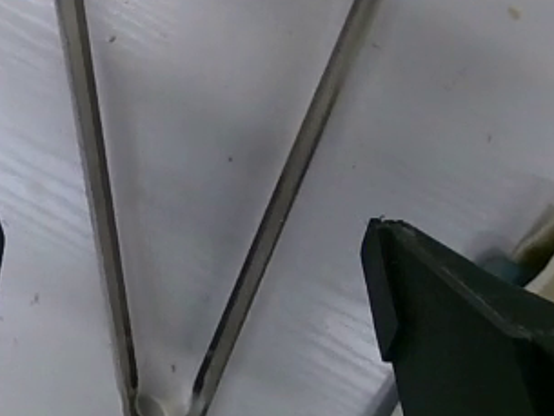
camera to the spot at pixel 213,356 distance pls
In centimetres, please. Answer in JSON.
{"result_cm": 24.1}

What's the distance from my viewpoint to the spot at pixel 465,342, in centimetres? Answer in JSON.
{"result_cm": 10.3}

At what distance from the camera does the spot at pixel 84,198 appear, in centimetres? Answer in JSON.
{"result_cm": 21.9}

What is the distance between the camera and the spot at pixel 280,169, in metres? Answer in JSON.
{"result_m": 0.219}

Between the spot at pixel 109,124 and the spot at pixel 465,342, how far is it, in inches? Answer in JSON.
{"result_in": 5.5}

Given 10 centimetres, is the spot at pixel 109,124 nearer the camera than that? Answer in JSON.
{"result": false}

